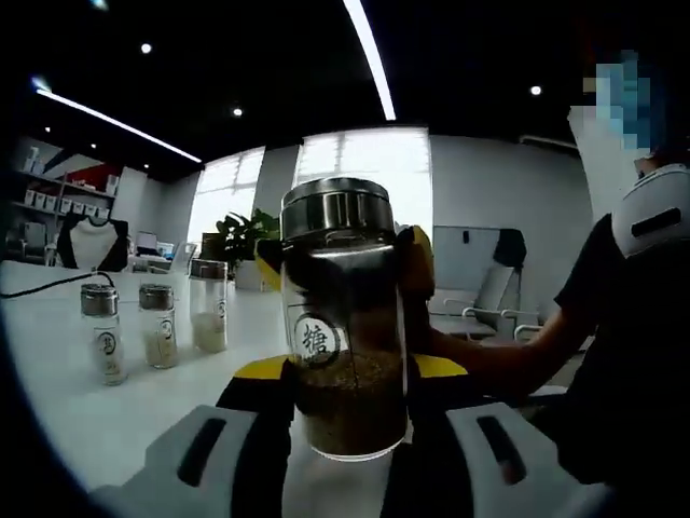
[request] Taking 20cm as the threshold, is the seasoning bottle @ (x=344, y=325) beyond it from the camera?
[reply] no
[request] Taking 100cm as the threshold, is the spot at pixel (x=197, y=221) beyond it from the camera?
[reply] yes
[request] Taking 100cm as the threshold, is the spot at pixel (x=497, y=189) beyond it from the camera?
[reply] yes
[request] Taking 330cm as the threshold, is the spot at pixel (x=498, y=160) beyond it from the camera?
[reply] no
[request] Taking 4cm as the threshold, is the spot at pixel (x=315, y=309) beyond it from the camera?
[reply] yes
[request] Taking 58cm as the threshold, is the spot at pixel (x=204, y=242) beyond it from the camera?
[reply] yes
